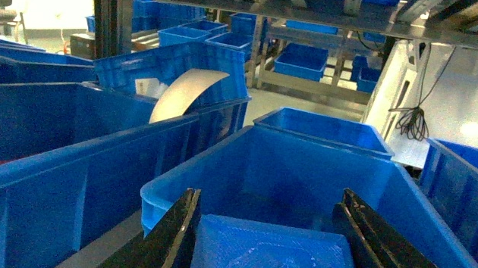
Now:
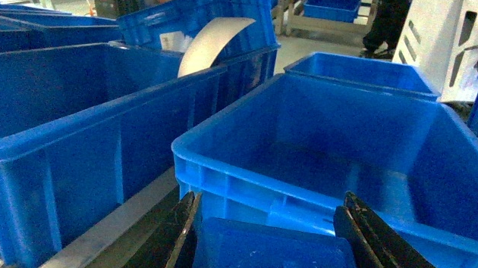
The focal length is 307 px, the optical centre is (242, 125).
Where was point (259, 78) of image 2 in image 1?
[229, 129]
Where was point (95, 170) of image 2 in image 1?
[55, 214]
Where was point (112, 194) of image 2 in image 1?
[69, 240]
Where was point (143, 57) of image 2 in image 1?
[116, 100]
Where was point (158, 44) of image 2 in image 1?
[133, 88]
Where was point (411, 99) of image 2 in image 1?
[369, 157]
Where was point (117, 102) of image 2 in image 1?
[88, 145]
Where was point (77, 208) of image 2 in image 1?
[28, 255]
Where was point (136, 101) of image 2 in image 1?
[107, 145]
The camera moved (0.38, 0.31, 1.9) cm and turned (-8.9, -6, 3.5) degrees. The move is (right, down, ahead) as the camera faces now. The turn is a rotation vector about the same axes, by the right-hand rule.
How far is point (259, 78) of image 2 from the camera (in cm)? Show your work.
In image 1: (229, 129)
Lens distortion: small
Corrected for the turn = (229, 129) rotated by (8.9, 6, -3.5) degrees = (260, 81)
Disparity in y = 81 − 78 = 3 px, too small to triangulate
Estimated depth ≈ 101.1 cm
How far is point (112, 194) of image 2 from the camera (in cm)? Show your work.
In image 1: (69, 240)
Lens distortion: small
Corrected for the turn = (69, 240) rotated by (8.9, 6, -3.5) degrees = (121, 192)
Disparity in x = 121 − 112 = 9 px, too small to triangulate
Estimated depth ≈ 42.2 cm
